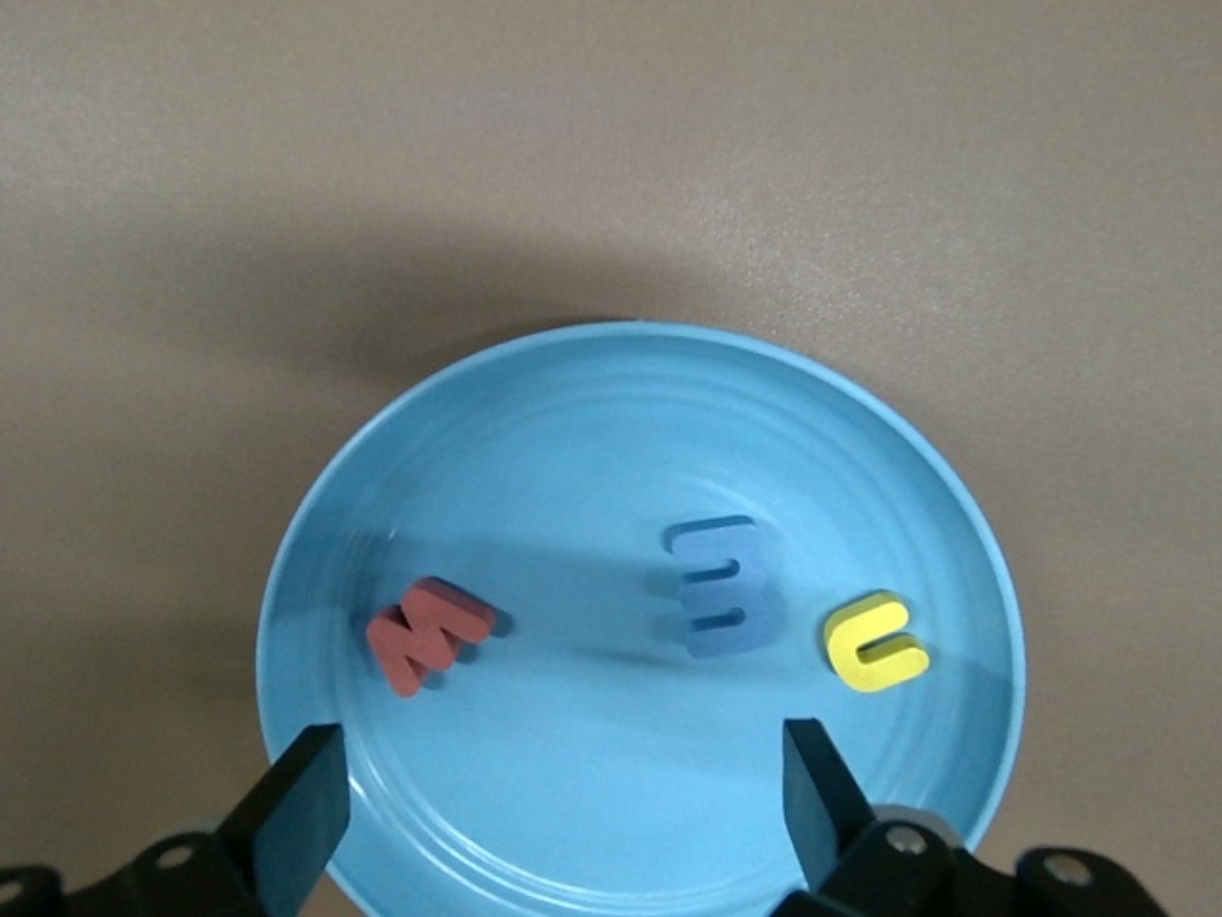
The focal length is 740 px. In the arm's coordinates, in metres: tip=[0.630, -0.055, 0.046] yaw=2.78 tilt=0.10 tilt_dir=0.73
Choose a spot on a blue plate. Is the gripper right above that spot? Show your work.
Blue plate: pixel (587, 768)
Spot straight below the gripper: (583, 638)
Gap right in the picture ≈ 0.001 m
Gap up in the picture ≈ -0.041 m
Picture right, in the arm's axes = (cos(yaw), sin(yaw)) = (cos(2.78), sin(2.78)) = (-0.935, 0.354)
Picture up, in the arm's axes = (-sin(yaw), cos(yaw)) = (-0.354, -0.935)
Move = gap right × picture right + gap up × picture up = 0.001 × (-0.935, 0.354) + (-0.041) × (-0.354, -0.935) = (0.014, 0.039) m
Goal = tip + move = (0.630, -0.055) + (0.014, 0.039) = (0.644, -0.016) m
Distance to move = √(0.014² + 0.039²) = 0.041 m
Lined up (within 0.02 m)? 0.041 ≥ 0.02, so no
